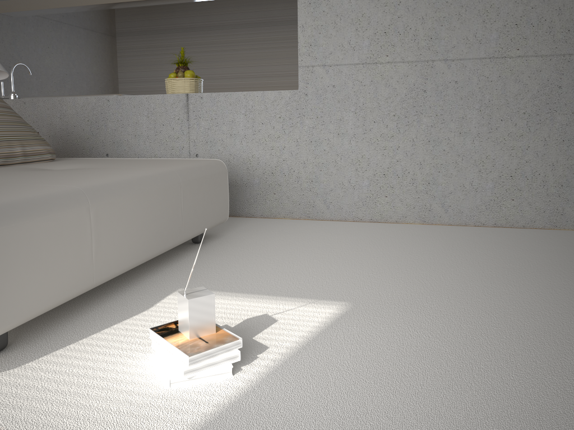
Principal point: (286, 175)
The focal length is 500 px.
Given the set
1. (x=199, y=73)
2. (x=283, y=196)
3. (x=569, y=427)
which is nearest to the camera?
(x=569, y=427)

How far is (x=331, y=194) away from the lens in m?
3.83

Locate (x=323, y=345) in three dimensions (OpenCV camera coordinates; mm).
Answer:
(125, 582, 1692)

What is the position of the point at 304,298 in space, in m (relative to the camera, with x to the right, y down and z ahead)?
(0.07, 0.53, 2.15)

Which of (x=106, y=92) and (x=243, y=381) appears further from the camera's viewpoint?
(x=106, y=92)

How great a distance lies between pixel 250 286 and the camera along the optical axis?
2311 mm

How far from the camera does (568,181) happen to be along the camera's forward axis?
3.38 meters

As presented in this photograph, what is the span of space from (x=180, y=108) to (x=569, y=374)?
3335mm

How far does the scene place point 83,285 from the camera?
195 centimetres

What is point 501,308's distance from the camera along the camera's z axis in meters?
2.00

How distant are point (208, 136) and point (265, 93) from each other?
1.96ft

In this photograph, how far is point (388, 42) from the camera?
11.8 feet

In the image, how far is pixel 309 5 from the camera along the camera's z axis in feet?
12.2

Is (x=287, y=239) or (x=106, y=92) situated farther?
(x=106, y=92)

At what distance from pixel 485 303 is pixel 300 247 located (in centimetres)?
123

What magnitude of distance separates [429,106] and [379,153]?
19.1 inches

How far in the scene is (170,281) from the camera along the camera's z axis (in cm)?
240

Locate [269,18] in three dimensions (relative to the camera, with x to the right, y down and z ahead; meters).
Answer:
(-0.28, -2.53, 7.98)

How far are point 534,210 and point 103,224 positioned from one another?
9.35 ft

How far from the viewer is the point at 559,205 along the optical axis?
3410 millimetres

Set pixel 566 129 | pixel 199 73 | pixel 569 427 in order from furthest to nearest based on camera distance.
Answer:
pixel 199 73
pixel 566 129
pixel 569 427

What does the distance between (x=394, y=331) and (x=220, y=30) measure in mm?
7243

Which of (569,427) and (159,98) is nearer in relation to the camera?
(569,427)
